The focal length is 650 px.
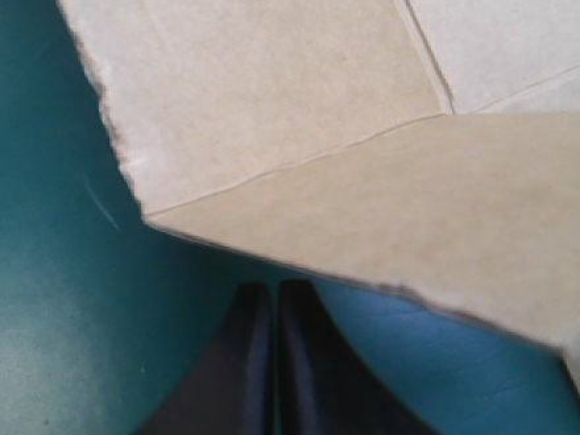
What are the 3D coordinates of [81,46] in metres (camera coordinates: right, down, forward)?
(-0.060, -0.049, 0.184)

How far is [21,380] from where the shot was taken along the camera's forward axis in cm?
18.3

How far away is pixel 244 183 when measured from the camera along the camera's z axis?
181mm

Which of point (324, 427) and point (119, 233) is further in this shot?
point (119, 233)

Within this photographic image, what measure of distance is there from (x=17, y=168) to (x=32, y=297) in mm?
37

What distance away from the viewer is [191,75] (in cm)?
18.3

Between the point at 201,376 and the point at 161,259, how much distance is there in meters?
0.10

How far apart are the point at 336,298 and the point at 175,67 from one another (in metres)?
0.08

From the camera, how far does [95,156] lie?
0.608ft

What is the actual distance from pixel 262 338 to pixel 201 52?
111 millimetres

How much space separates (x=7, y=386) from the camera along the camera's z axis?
0.18 metres

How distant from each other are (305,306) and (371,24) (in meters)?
0.11

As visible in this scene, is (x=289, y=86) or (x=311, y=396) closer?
(x=311, y=396)

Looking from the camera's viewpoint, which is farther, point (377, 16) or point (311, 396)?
point (377, 16)

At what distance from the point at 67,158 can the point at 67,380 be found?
0.06m

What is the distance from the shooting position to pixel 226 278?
18.5cm

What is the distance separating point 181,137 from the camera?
183 mm

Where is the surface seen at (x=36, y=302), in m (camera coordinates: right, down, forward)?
(-0.071, 0.024, 0.184)

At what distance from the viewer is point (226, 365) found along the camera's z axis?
0.290 feet

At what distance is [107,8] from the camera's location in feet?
0.60

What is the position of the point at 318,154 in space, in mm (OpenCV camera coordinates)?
(8, -18, 184)
